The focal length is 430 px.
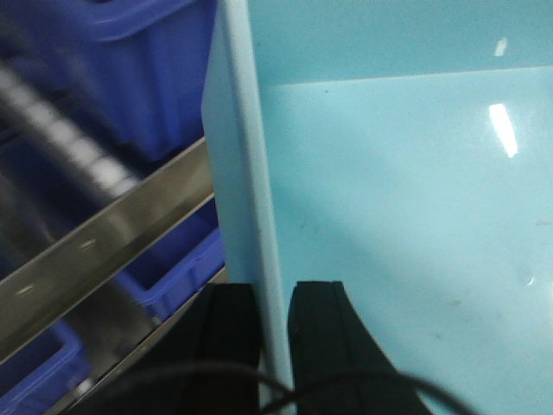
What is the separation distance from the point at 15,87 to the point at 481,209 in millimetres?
499

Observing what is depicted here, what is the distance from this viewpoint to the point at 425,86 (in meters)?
0.228

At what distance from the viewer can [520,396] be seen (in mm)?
195

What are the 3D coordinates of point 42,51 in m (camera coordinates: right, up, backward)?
(-0.227, 0.140, -0.441)

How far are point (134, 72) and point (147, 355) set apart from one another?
306mm

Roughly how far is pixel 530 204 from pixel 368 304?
98mm

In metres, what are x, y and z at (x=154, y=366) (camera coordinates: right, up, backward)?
(-0.019, -0.030, -0.073)

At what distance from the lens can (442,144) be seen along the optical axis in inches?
8.68

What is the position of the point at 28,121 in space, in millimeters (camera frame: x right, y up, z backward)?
(-259, 74, -474)

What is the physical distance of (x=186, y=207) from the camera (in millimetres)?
459

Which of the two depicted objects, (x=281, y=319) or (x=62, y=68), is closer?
(x=281, y=319)

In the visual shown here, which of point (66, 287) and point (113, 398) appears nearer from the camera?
point (113, 398)

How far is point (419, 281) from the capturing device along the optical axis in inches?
8.14

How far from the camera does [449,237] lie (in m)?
0.211

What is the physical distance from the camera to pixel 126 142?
17.27 inches

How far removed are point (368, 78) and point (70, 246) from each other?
28.8cm

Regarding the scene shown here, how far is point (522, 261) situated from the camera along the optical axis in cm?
21.1

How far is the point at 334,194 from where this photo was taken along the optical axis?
0.699 feet

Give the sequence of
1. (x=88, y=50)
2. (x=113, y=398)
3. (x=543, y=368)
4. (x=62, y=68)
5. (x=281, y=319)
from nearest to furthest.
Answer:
(x=113, y=398) < (x=281, y=319) < (x=543, y=368) < (x=88, y=50) < (x=62, y=68)

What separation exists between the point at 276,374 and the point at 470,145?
0.575 feet

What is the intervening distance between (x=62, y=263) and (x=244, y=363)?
1.107 ft

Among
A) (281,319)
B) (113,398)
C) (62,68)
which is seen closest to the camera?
(113,398)

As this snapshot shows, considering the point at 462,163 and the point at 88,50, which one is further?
the point at 88,50
